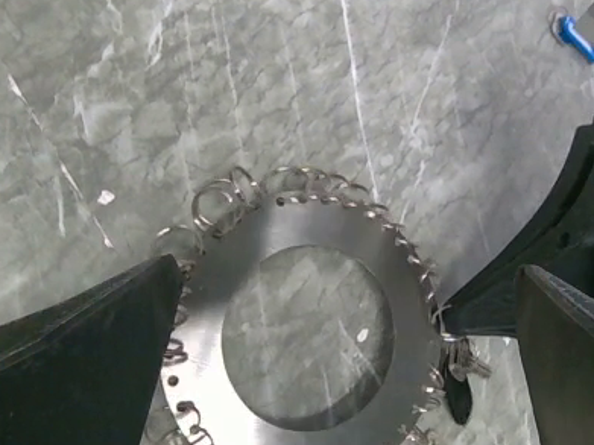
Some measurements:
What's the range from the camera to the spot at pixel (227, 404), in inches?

10.7 in

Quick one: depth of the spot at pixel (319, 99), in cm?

32.0 cm

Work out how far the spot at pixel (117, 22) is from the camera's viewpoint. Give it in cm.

27.6 cm

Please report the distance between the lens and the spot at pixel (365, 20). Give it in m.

0.342 m

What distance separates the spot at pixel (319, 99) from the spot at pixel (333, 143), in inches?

1.0 in

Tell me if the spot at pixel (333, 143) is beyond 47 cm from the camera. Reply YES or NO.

NO

